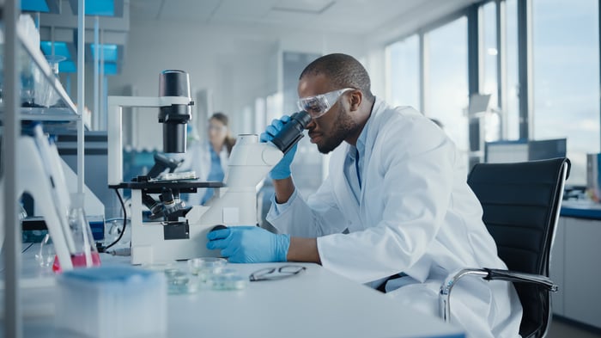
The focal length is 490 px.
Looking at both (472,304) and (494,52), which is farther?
(494,52)

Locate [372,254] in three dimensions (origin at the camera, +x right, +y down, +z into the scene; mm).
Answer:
(168, 199, 1158)

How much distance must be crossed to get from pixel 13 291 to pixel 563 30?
4394mm

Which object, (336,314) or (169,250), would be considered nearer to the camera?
(336,314)

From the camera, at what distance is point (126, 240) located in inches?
68.3

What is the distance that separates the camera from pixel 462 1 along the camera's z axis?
16.1ft

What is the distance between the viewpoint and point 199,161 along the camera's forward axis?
514cm

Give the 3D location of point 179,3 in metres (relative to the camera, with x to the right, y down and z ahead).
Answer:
(-1.30, -1.76, 5.29)

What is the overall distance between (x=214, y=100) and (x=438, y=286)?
5.15 m

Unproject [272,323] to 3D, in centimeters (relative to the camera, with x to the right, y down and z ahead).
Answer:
(-4, 22, 71)

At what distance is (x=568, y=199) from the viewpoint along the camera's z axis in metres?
3.20

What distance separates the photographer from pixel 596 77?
3.63m

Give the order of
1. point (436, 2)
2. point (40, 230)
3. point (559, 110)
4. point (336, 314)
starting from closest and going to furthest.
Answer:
point (336, 314), point (40, 230), point (559, 110), point (436, 2)

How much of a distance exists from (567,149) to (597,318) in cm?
125

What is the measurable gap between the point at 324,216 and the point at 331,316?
104 cm

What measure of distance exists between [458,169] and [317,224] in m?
0.53

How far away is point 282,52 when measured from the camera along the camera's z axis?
602 cm

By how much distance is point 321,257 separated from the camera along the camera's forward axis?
1177 millimetres

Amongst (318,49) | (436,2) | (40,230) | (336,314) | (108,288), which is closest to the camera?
(108,288)

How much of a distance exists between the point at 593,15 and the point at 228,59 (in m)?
3.99

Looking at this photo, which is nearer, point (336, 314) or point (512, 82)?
point (336, 314)

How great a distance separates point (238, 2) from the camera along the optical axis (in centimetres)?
530

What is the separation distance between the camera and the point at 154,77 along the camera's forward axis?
589 cm
